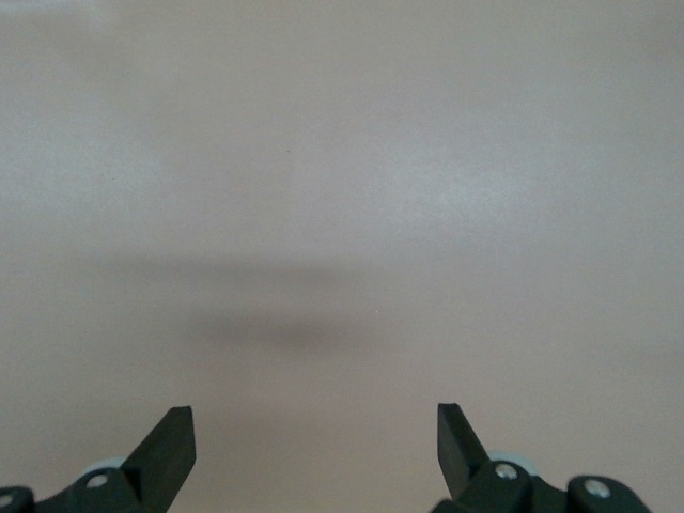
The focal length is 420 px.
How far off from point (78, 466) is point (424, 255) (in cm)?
59.9

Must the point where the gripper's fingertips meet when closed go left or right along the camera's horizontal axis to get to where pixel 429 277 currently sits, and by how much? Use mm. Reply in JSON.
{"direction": "right", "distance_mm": 124}

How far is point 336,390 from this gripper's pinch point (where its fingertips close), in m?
0.432

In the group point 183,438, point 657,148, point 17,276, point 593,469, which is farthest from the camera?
point 17,276

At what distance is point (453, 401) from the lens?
1.858 feet

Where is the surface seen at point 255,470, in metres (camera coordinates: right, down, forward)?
(-0.129, 0.308, 0.596)

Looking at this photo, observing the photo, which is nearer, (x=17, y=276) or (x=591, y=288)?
(x=591, y=288)

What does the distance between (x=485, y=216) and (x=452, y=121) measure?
0.131 meters

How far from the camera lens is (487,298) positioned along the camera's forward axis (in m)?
0.552

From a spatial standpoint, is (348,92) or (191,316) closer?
(348,92)

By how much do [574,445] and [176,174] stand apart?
0.659m

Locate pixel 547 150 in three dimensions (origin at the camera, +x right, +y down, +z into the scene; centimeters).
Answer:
(26.2, -14.0, 53.1)

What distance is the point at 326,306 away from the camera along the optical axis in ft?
1.865

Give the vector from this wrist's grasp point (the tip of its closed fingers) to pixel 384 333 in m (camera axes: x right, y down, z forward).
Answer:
(0.065, 0.044, 0.402)

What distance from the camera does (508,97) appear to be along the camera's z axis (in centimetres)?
52.9

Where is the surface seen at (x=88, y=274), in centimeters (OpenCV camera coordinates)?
(-36.9, 2.3, 59.1)

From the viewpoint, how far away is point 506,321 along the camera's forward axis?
552 millimetres

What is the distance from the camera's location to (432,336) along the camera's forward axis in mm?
561

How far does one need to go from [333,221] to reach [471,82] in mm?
253

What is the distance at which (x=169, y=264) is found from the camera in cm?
58.1

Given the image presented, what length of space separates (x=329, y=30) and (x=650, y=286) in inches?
21.13

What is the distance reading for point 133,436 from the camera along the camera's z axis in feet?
1.984

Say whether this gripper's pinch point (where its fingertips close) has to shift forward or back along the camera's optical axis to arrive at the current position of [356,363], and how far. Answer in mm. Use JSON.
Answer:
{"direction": "forward", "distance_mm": 408}

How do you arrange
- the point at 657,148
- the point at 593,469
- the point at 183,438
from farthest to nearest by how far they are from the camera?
the point at 593,469
the point at 657,148
the point at 183,438

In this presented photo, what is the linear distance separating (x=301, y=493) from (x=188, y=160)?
19.62 inches

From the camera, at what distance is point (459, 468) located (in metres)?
0.122

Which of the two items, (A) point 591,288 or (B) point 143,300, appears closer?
(A) point 591,288
